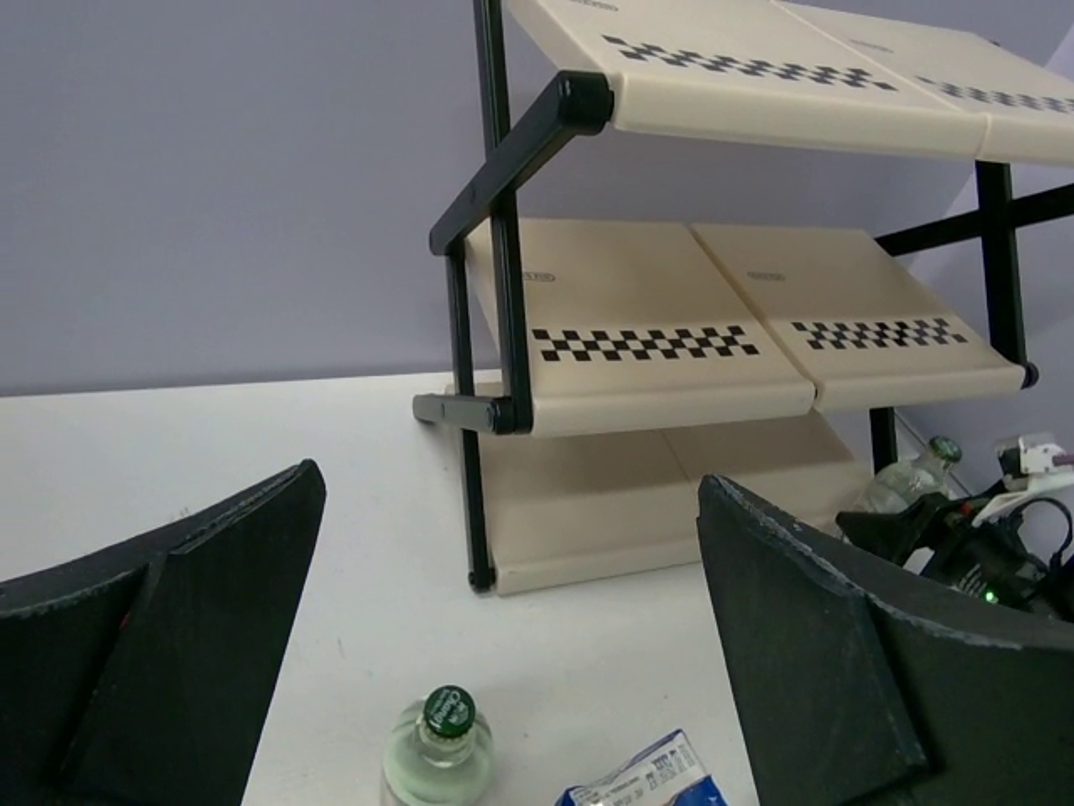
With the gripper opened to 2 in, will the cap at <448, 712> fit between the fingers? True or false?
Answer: true
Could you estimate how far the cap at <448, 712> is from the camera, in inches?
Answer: 13.4 in
